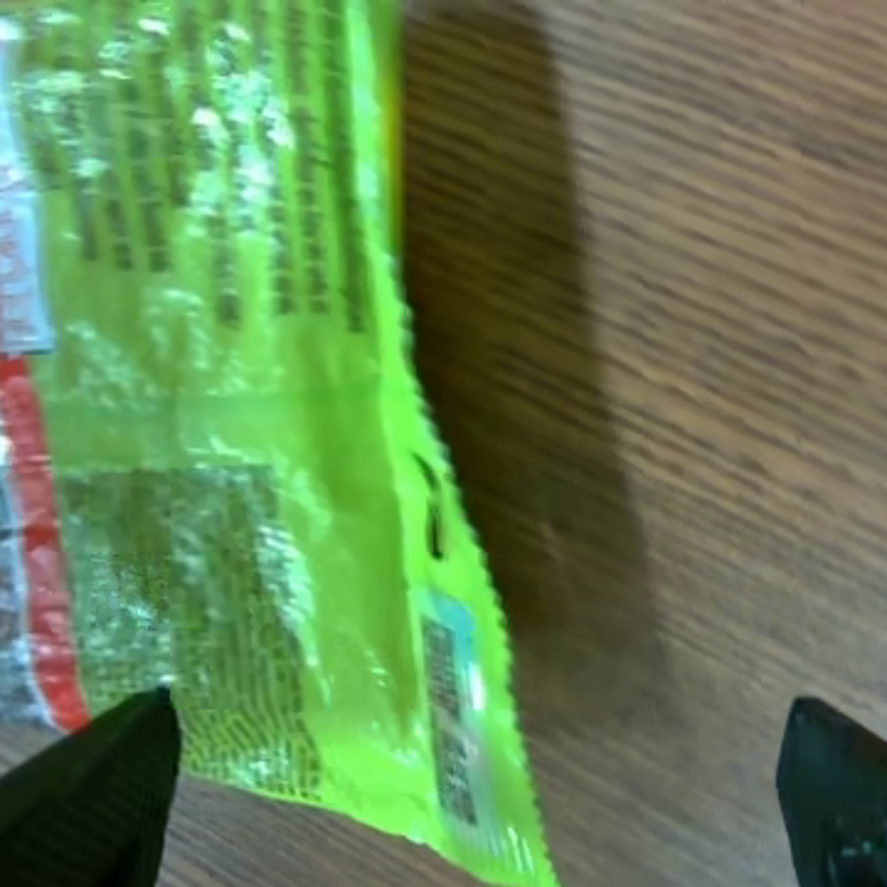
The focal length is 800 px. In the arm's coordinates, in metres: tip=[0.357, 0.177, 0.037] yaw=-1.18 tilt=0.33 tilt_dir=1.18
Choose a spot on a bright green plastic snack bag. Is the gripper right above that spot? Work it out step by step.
Bright green plastic snack bag: pixel (99, 476)
Going straight down, the gripper lands at: (544, 588)
Offset right in the picture ≈ -0.068 m
Offset up in the picture ≈ 0.022 m
Picture right, in the arm's axes = (cos(yaw), sin(yaw)) = (cos(-1.18), sin(-1.18)) = (0.381, -0.925)
Picture up, in the arm's axes = (-sin(yaw), cos(yaw)) = (0.925, 0.381)
Move = offset right × picture right + offset up × picture up = -0.068 × (0.381, -0.925) + 0.022 × (0.925, 0.381) = (-0.006, 0.071) m
Target = tip + move = (0.357, 0.177) + (-0.006, 0.071) = (0.351, 0.248) m
Distance to move = √((-0.006)² + 0.071²) = 0.071 m
Lined up (within 0.02 m)? 0.071 ≥ 0.02, so no
